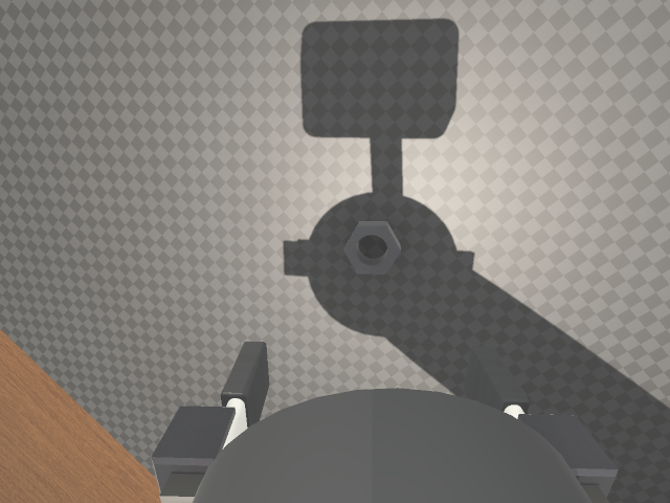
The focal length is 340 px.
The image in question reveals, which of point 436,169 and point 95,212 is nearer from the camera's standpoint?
point 436,169

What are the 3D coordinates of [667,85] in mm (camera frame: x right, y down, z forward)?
(181, -90, 186)

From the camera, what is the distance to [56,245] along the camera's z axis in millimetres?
280

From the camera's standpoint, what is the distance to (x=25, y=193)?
0.893ft

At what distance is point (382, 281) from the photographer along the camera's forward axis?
0.241m

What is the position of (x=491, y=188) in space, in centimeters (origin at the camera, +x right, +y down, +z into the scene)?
(9.8, -4.0, 21.4)

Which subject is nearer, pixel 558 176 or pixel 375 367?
pixel 558 176

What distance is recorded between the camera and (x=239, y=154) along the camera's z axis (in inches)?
9.26

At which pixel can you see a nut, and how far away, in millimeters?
[369, 262], 228 millimeters

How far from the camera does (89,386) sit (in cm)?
31.4

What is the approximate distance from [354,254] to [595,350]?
17.4 centimetres

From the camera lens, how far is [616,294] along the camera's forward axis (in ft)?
0.714

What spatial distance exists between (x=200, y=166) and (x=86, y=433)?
5.955ft

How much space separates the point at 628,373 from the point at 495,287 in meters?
0.106

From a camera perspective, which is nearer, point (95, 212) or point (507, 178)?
point (507, 178)

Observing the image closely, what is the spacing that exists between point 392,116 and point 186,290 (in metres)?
0.199

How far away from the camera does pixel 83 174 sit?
0.850 feet

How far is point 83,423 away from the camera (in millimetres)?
1486
